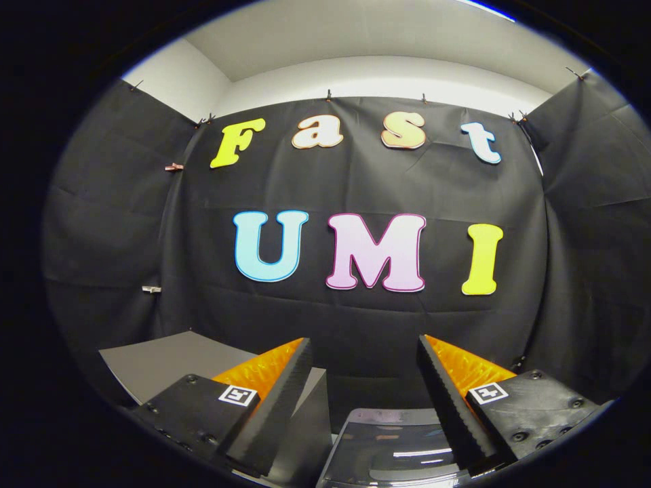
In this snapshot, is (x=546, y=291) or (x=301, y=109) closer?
(x=546, y=291)

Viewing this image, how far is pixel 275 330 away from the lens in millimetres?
818

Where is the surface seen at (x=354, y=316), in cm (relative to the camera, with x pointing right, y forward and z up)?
(9.4, 73.9, -29.1)

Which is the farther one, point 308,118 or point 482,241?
point 308,118

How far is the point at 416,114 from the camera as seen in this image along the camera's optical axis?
76.5 centimetres

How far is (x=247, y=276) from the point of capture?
0.881 metres

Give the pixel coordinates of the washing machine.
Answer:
(395, 444)

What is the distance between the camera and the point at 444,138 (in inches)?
28.43

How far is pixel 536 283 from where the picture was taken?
1.818ft

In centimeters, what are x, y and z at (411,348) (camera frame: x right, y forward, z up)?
(29.2, 66.3, -42.6)

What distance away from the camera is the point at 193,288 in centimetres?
98.3

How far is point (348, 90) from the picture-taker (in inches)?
35.30

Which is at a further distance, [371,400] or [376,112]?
[376,112]

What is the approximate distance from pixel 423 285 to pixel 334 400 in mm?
664

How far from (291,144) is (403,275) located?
80.3 cm

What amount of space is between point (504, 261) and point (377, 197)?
549 millimetres

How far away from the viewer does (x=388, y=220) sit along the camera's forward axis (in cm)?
74.7

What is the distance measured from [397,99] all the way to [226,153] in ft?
3.034
